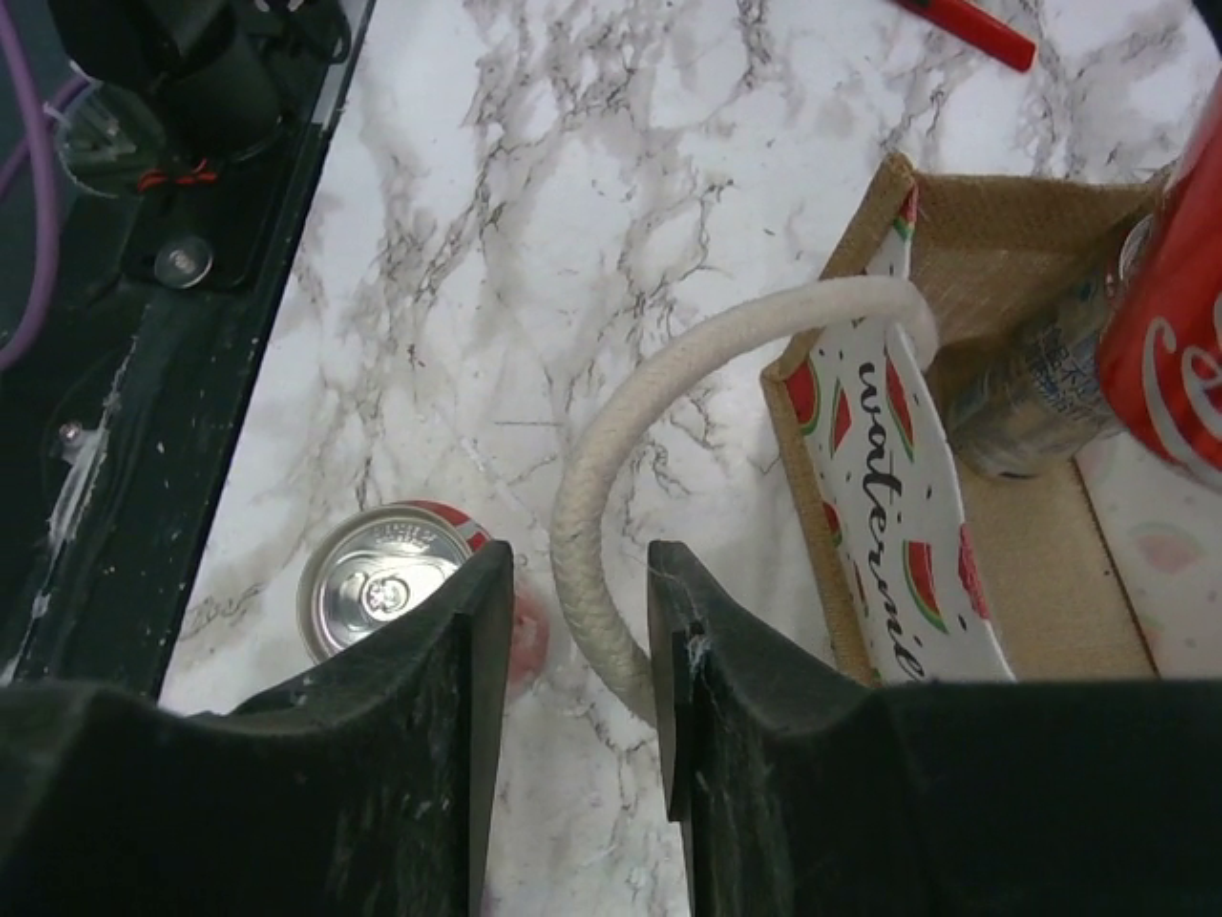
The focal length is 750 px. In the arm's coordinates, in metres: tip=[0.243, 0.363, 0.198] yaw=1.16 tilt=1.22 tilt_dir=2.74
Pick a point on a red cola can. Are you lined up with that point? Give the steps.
Red cola can: pixel (1159, 348)
Spot straight below the gripper: (580, 554)
Error right in the image ≈ 0.105 m
Error up in the image ≈ 0.029 m
Image right, in the arm's axes = (cos(yaw), sin(yaw)) = (cos(1.16), sin(1.16)) = (0.399, 0.917)
Image up, in the arm's axes = (-sin(yaw), cos(yaw)) = (-0.917, 0.399)
Move = error right * image right + error up * image up = 0.105 * (0.399, 0.917) + 0.029 * (-0.917, 0.399) = (0.015, 0.108) m
Goal = tip + move = (0.243, 0.363) + (0.015, 0.108) = (0.258, 0.471) m
Distance to move = sqrt(0.015^2 + 0.108^2) = 0.109 m
Lined up (within 0.02 m)? 0.109 >= 0.02, so no
